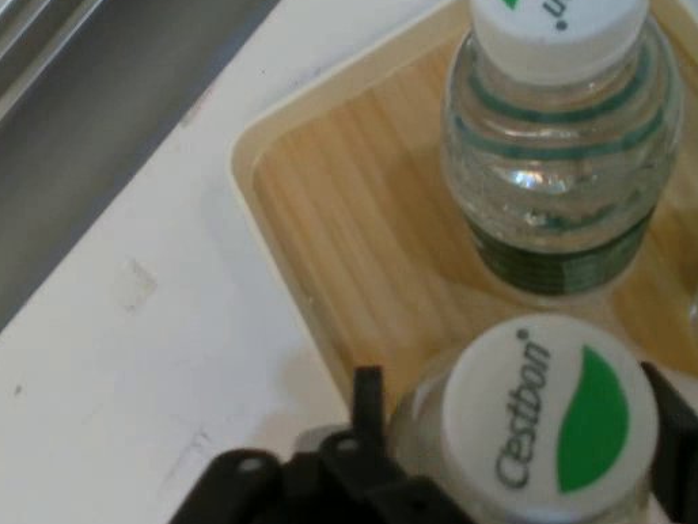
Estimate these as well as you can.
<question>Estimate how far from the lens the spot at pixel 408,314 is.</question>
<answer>33.4 centimeters</answer>
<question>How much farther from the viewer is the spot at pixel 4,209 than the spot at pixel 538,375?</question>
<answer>39.5 centimeters</answer>
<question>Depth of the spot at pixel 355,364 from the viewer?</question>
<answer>33.6 centimeters</answer>
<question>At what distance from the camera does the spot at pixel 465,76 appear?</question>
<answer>18.1 centimeters</answer>
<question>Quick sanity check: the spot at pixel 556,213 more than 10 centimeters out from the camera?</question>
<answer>yes</answer>
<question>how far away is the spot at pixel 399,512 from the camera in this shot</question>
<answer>10.7 centimeters</answer>
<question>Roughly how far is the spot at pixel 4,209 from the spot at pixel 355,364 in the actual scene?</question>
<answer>31.7 centimeters</answer>
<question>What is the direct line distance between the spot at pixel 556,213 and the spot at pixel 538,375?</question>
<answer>6.4 centimeters</answer>
